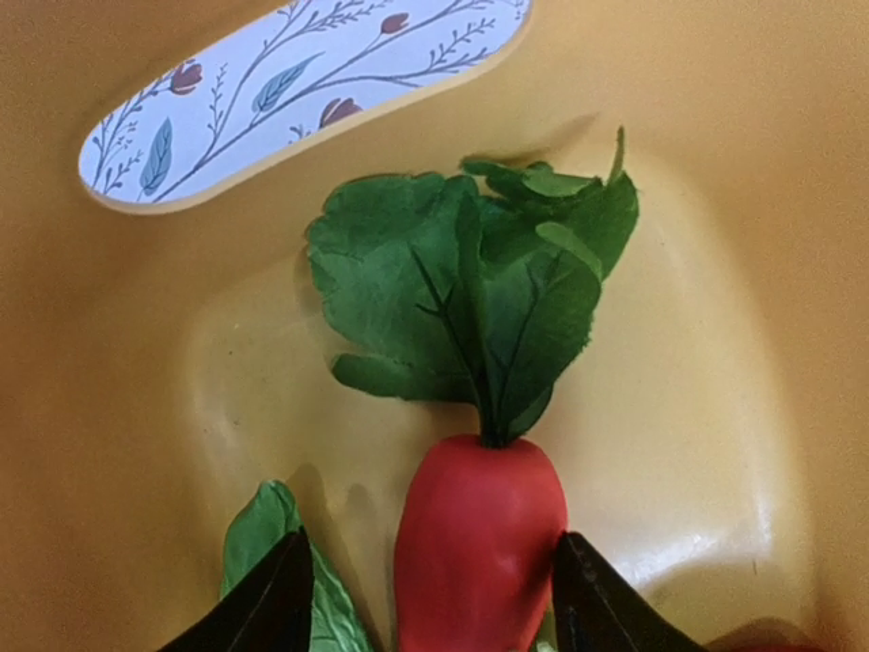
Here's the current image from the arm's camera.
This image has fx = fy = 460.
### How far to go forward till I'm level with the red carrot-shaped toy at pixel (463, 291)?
Estimated 2.7 cm.

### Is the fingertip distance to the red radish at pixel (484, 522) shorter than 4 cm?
Yes.

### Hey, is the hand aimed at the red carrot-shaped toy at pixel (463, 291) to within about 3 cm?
No.

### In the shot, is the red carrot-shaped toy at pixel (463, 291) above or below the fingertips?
The red carrot-shaped toy at pixel (463, 291) appears above the fingertips in the shot.

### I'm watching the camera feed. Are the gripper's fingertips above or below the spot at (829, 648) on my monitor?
In the camera image, the gripper's fingertips are above the spot at (829, 648).

